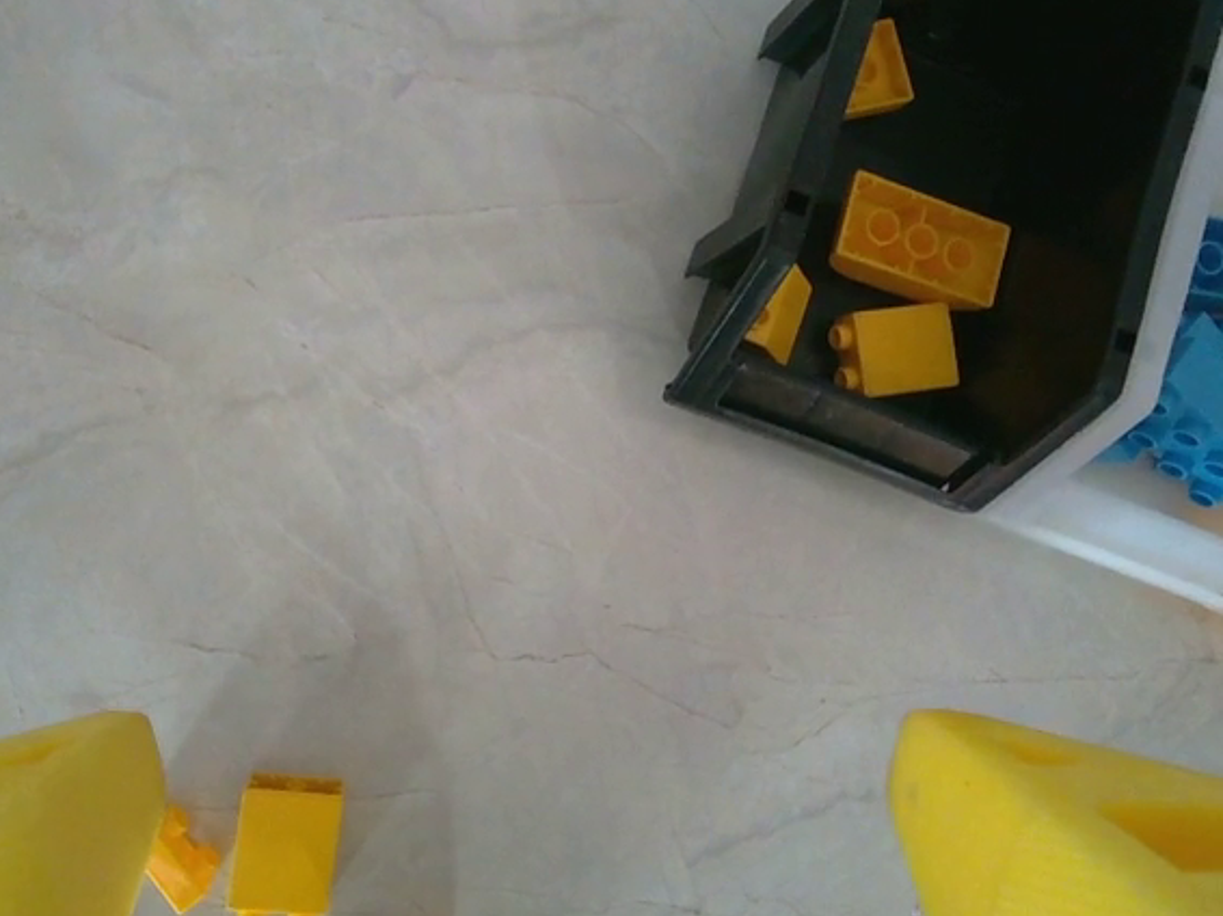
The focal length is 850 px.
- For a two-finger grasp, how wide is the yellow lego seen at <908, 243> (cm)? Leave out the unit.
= 3.6
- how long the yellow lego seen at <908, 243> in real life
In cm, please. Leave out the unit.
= 6.3
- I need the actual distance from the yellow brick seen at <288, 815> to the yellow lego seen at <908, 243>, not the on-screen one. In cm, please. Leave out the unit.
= 29.1
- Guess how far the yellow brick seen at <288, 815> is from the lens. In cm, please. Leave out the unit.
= 27.0
